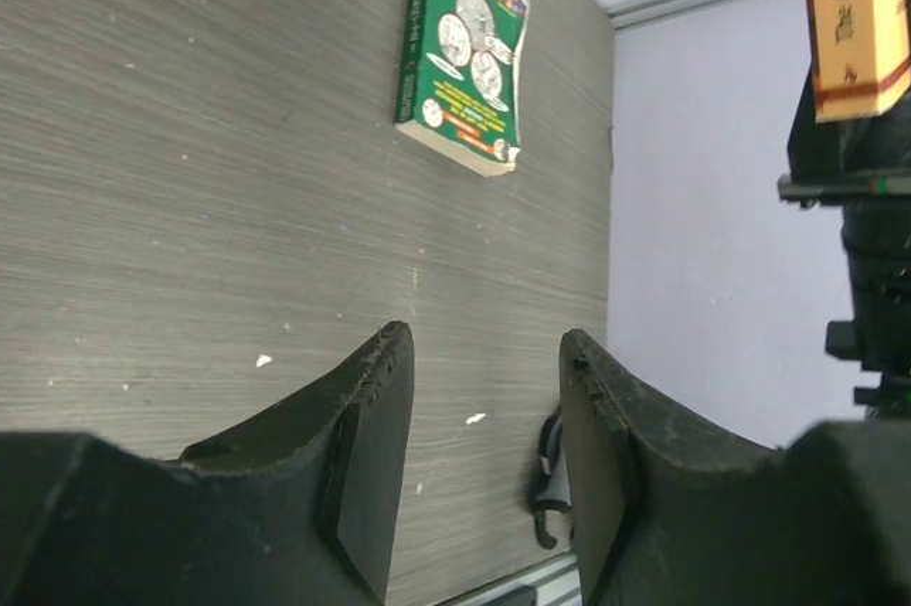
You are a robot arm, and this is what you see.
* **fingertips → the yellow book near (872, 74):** 140 millimetres
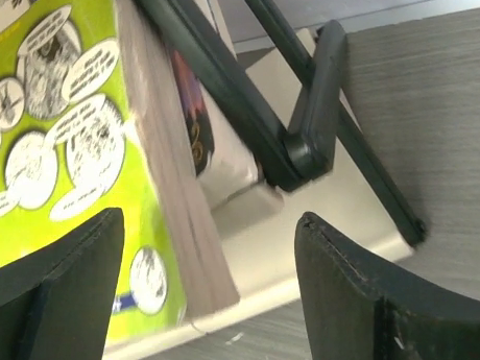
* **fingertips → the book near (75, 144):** 80 millimetres
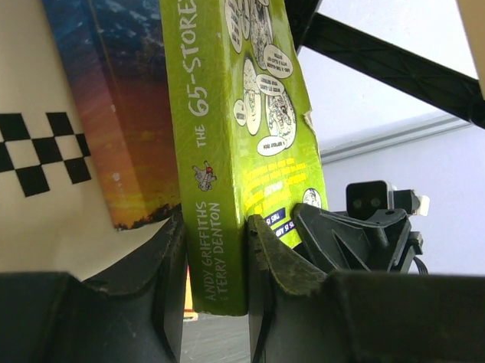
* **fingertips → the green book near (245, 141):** 38 millimetres
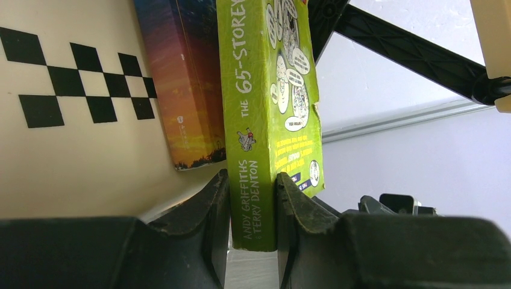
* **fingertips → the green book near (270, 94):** 50 millimetres
